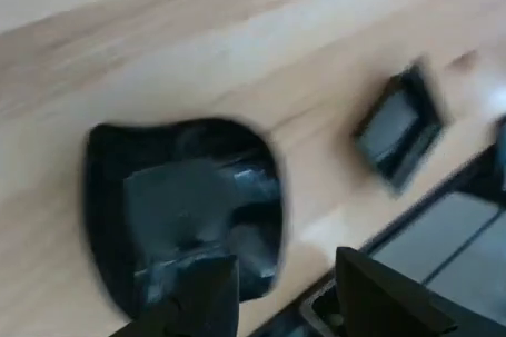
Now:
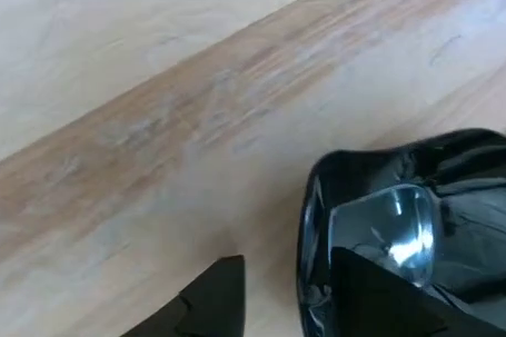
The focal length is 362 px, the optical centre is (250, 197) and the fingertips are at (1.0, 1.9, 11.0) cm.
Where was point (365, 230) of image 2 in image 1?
[162, 196]
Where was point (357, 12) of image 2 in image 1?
[145, 21]
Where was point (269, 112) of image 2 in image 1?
[67, 93]
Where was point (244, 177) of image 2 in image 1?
[45, 144]
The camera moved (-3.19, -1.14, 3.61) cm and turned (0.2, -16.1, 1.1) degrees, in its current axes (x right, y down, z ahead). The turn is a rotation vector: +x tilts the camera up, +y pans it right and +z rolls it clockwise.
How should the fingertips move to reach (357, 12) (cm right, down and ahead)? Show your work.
Same point in image 1: (145, 21)
Lens distortion: small
With the camera's turn undone = (145, 21) rotated by (-0.2, 16.1, -1.1) degrees = (246, 31)
Disparity in x = 246 − 357 = -111 px
Pixels from centre = 246 − 250 = -4 px
Depth = (focal length × move right − pixels from centre × move ahead) ÷ disparity = (362 × (-3.19) − (-4) × 3.61) ÷ (-111) = (-1154.78 − (-14.44)) ÷ (-111) = -1140.34 ÷ (-111) = 10.3 cm
Right of the camera = (x − centre x) × depth ÷ focal length = (357 − 250) × 10.3 ÷ 362 = 3.0 cm
Down from the camera = (y − centre y) × depth ÷ focal length = (12 − 197) × 10.3 ÷ 362 = -5.3 cm
From the fingertips = (right, down, depth) − fingertips = (3.0, -5.3, 10.3) − (1.0, 1.9, 11.0) = (2.0, -7.2, -0.7) cm
Would the fingertips close on that exact spot? no
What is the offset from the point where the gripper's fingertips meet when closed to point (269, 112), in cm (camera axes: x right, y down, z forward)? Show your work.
Same point in image 1: (67, 93)
Lens distortion: small
With the camera's turn undone = (67, 93) rotated by (-0.2, 16.1, -1.1) degrees = (180, 106)
Disparity in x = 180 − 269 = -89 px
Pixels from centre = 180 − 250 = -70 px
Depth = (focal length × move right − pixels from centre × move ahead) ÷ disparity = (362 × (-3.19) − (-70) × 3.61) ÷ (-89) = (-1154.78 − (-252.7)) ÷ (-89) = -902.08 ÷ (-89) = 10.1 cm
Right of the camera = (x − centre x) × depth ÷ focal length = (269 − 250) × 10.1 ÷ 362 = 0.5 cm
Down from the camera = (y − centre y) × depth ÷ focal length = (112 − 197) × 10.1 ÷ 362 = -2.4 cm
From the fingertips = (right, down, depth) − fingertips = (0.5, -2.4, 10.1) − (1.0, 1.9, 11.0) = (-0.5, -4.3, -0.9) cm
Would the fingertips close on that exact spot? no
